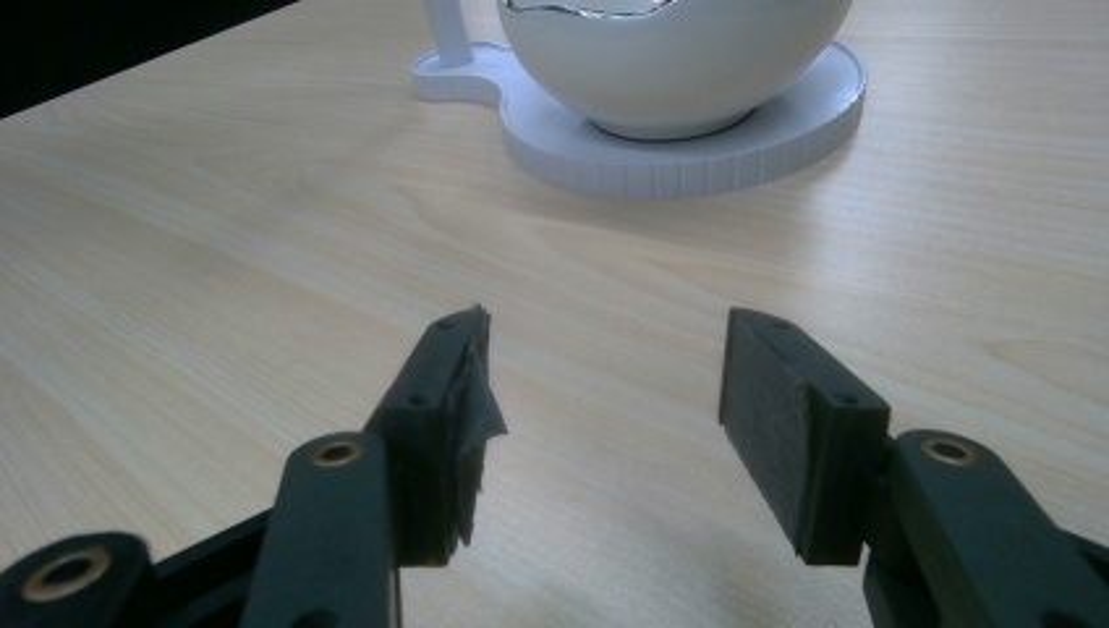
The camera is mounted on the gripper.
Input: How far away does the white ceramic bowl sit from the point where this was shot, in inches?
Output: 7.3 in
